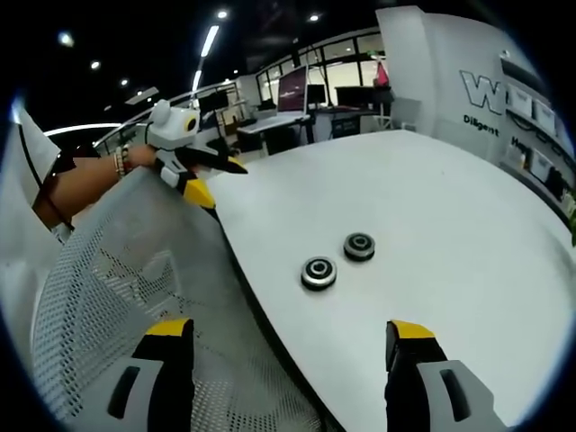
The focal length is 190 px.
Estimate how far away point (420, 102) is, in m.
1.351
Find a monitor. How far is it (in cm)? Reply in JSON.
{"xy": [292, 85], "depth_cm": 67.6}
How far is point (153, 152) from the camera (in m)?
0.220
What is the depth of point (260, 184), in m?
0.466
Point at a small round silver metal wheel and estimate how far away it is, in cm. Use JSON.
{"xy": [319, 270], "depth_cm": 21.6}
